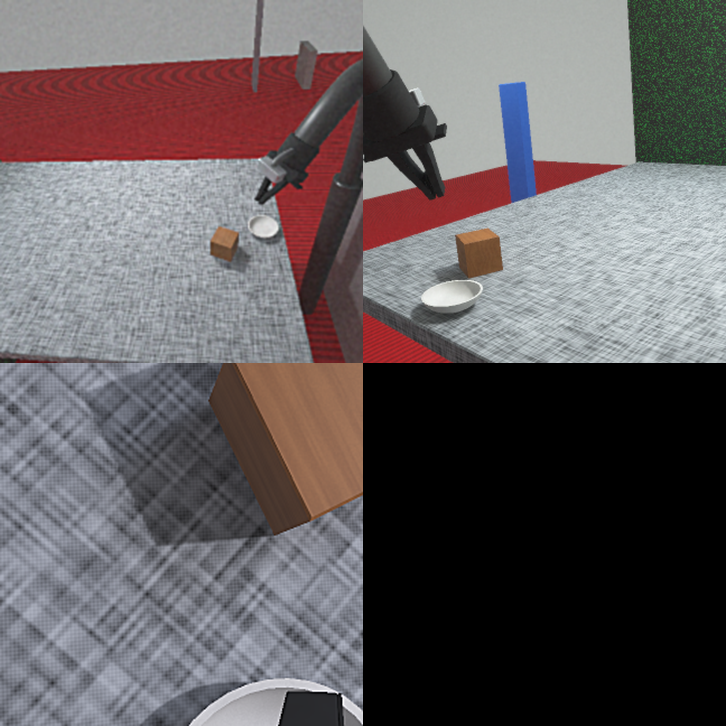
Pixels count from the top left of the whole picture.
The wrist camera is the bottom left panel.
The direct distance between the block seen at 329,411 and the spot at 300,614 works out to 0.086 metres.
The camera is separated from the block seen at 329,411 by 0.211 metres.
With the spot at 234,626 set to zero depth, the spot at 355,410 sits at -0.051 metres.
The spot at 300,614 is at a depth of 0.264 metres.
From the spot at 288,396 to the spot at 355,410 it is 0.022 metres.
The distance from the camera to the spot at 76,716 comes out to 0.257 metres.
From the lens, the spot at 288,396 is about 0.211 metres away.
